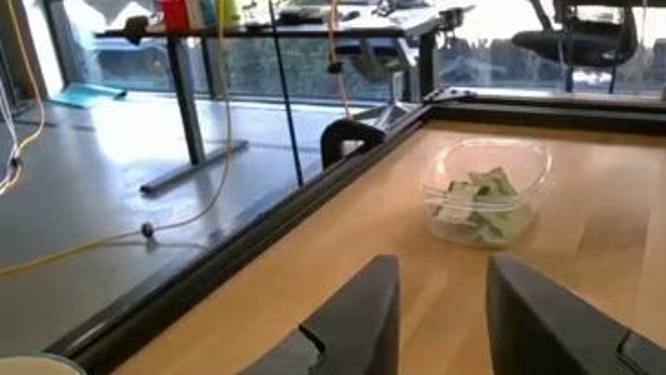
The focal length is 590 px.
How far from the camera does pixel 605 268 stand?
429 millimetres

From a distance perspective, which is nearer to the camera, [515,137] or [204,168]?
[515,137]

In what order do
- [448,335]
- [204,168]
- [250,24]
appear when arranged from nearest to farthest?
[448,335]
[250,24]
[204,168]

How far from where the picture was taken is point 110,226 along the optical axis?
2.424 metres

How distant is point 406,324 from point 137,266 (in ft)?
6.097

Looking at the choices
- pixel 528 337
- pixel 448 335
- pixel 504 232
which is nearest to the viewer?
pixel 528 337

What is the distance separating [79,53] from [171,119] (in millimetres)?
1058

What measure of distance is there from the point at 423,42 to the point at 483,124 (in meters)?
1.602

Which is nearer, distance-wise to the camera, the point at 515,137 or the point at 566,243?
the point at 566,243

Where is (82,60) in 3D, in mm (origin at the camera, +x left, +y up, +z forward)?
(1777, 905, 4301)

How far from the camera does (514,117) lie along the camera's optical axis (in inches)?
29.48

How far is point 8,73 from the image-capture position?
4.117 metres

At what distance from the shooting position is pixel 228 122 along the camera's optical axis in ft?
10.547

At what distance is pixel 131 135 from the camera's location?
356.9 centimetres

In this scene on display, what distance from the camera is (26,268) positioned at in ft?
7.085

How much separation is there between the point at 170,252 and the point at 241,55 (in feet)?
5.694

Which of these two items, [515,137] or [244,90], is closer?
[515,137]

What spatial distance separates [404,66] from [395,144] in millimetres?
1701

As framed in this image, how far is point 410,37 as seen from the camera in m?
2.036

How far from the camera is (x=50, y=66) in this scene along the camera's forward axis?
14.056ft

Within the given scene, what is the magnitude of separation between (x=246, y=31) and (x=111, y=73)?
2443mm

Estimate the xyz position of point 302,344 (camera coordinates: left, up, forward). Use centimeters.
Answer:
(0.3, -1.9, 7.1)

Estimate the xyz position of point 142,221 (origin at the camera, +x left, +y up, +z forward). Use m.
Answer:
(0.769, -0.136, 2.454)
